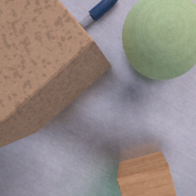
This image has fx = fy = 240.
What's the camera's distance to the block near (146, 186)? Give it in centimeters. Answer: 14.8 cm.
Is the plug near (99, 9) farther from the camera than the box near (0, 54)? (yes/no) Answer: Yes.
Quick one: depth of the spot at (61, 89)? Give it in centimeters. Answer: 13.1 cm.
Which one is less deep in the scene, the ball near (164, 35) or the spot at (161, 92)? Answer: The ball near (164, 35).
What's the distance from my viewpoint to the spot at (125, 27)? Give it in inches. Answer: 5.9 in.
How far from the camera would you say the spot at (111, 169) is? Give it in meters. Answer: 0.192 m.
